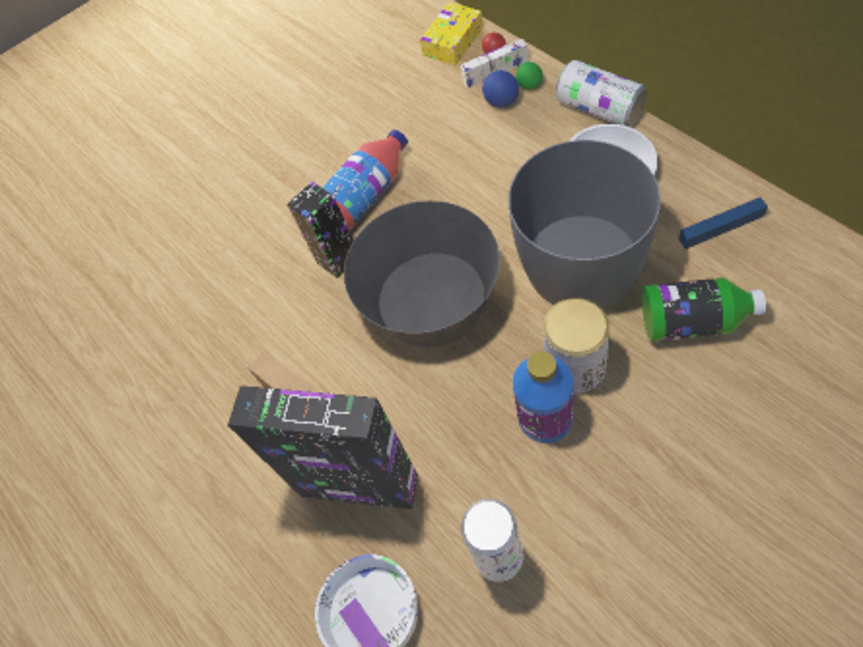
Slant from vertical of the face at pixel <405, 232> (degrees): 17
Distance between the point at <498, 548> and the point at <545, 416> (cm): 16.4
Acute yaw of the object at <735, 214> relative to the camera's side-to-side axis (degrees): 21
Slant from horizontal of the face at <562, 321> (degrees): 0
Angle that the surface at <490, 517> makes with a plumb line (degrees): 90
